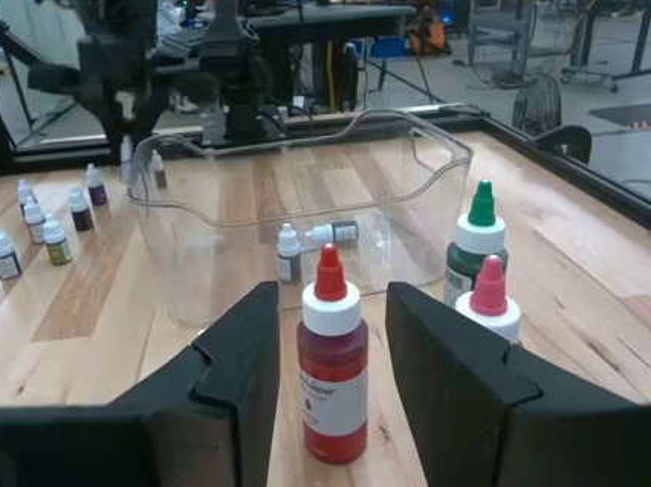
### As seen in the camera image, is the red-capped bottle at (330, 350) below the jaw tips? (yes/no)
yes

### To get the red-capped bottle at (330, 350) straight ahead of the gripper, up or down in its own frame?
down

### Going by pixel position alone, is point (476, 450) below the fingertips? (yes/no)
yes

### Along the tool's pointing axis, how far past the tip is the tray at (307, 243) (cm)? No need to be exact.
~21 centimeters

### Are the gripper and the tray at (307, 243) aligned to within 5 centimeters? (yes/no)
no

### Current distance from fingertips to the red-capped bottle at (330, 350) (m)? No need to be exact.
~0.12 meters

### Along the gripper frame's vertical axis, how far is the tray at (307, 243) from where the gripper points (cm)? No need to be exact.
8 centimeters down

